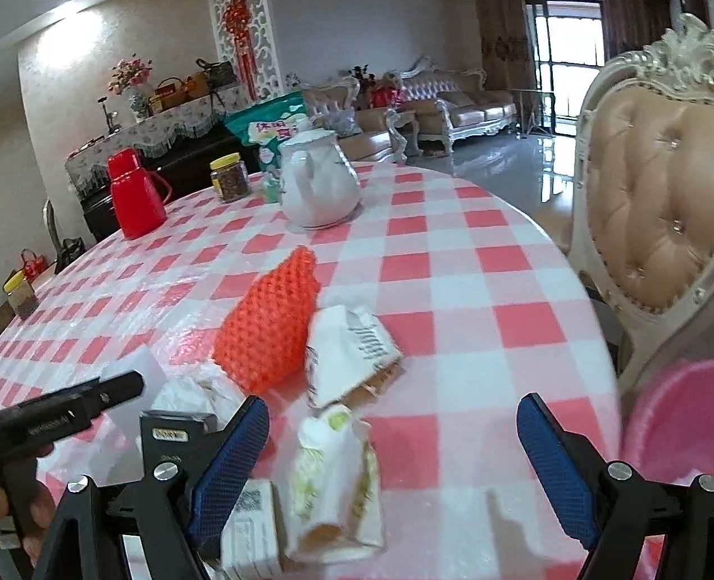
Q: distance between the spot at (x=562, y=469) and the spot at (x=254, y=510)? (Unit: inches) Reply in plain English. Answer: The actual distance between the spot at (x=562, y=469) and the spot at (x=254, y=510) is close to 7 in.
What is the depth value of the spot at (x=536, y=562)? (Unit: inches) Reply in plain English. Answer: In camera coordinates, the spot at (x=536, y=562) has a depth of 5 in.
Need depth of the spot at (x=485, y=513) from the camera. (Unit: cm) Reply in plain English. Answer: In this image, the depth of the spot at (x=485, y=513) is roughly 15 cm.
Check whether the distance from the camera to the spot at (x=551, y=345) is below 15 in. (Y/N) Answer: Y
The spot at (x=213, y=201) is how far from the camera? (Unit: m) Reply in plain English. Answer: From the lens, the spot at (x=213, y=201) is about 0.85 m away.
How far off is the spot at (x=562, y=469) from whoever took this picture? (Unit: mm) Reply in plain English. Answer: The distance from the camera to the spot at (x=562, y=469) is 70 mm.
